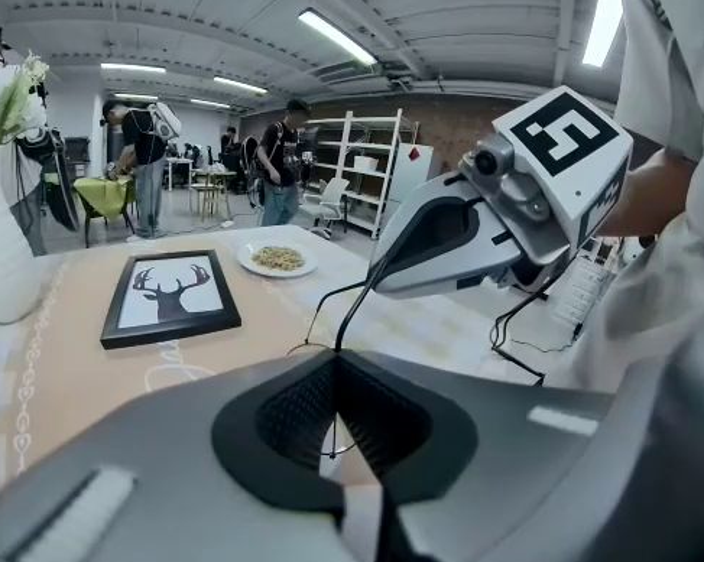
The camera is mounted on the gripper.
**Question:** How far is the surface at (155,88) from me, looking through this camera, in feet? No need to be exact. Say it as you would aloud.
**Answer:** Nine feet.

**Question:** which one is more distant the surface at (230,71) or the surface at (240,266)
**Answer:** The surface at (230,71).

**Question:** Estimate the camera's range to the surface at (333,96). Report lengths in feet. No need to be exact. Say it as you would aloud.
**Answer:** Twelve feet.

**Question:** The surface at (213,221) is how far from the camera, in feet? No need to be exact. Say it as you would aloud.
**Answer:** Nine feet.

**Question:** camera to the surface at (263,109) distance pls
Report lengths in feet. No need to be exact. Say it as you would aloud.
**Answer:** Fourteen feet.

